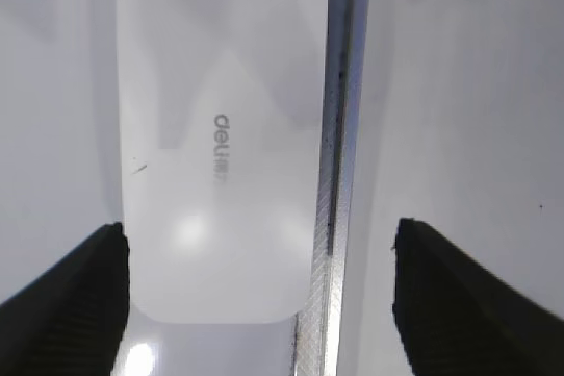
Looking at the image, does the rail near (341,124) sit to the right of the end effector?

yes

What is the two-direction offset between the gripper axis and the eraser near (222,124) in cm?

left: 1.2 cm and up: 0.9 cm

Checking: how far is the rail near (341,124) from my camera right now in cm?

20.0 cm

